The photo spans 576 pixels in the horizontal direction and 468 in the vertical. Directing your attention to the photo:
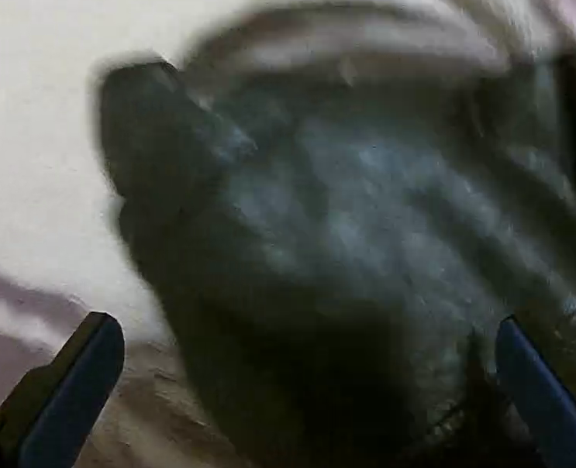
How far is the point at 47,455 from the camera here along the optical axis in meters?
0.075

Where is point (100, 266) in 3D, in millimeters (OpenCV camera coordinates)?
(-99, 19, 240)

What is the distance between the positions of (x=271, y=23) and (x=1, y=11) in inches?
8.40

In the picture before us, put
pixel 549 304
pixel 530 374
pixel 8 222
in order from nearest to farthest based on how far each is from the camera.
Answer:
pixel 530 374, pixel 549 304, pixel 8 222

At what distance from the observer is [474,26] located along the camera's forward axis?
25.8 cm

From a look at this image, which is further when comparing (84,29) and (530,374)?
(84,29)

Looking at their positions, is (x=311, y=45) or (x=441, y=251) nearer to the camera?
(x=441, y=251)

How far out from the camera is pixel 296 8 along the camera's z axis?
0.263 m

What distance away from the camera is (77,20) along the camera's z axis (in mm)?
272

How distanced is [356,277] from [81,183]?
0.535 feet

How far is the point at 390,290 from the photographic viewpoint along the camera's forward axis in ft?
0.591

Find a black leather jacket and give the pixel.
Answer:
(458, 242)

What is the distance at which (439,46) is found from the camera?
10.08 inches

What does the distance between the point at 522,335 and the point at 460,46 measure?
21.2cm

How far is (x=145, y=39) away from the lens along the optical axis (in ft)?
0.869

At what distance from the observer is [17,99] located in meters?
0.265

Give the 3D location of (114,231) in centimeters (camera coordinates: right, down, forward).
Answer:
(-9.2, 0.0, 24.2)

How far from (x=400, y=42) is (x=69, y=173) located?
0.206 m
